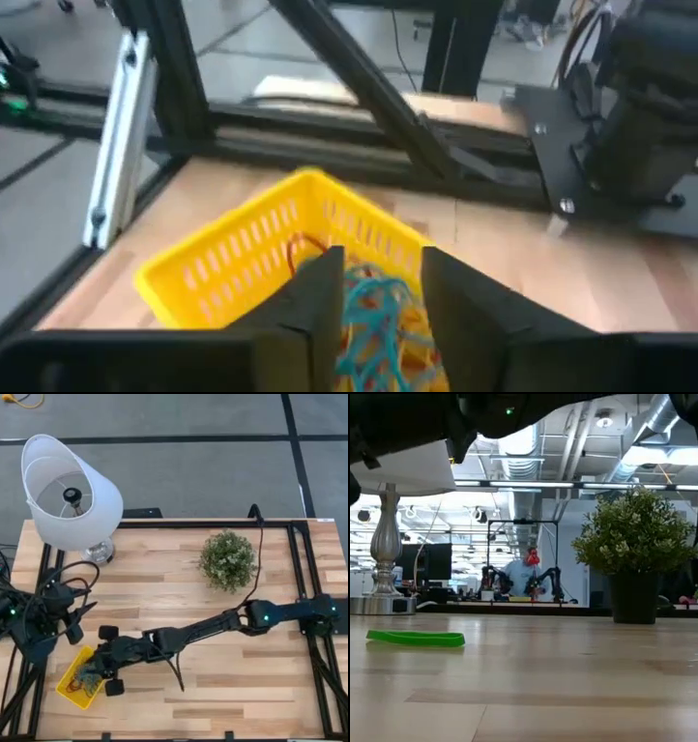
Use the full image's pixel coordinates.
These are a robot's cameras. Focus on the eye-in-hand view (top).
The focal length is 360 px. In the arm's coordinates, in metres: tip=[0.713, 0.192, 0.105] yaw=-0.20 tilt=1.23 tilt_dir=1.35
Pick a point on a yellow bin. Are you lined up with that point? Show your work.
Yellow bin: pixel (224, 260)
Where the gripper would land if it went straight down: (364, 376)
Error right in the picture ≈ -0.075 m
Error up in the picture ≈ 0.053 m
Picture right, in the arm's axes = (cos(yaw), sin(yaw)) = (cos(-0.20), sin(-0.20)) = (0.980, -0.199)
Picture up, in the arm's axes = (-sin(yaw), cos(yaw)) = (0.199, 0.980)
Move = error right × picture right + error up × picture up = -0.075 × (0.980, -0.199) + 0.053 × (0.199, 0.980) = (-0.063, 0.067) m
New position = tip + move = (0.713, 0.192) + (-0.063, 0.067) = (0.650, 0.259) m
Length of the move = √((-0.063)² + 0.067²) = 0.092 m
Lined up (within 0.02 m)? 0.092 ≥ 0.02, so no
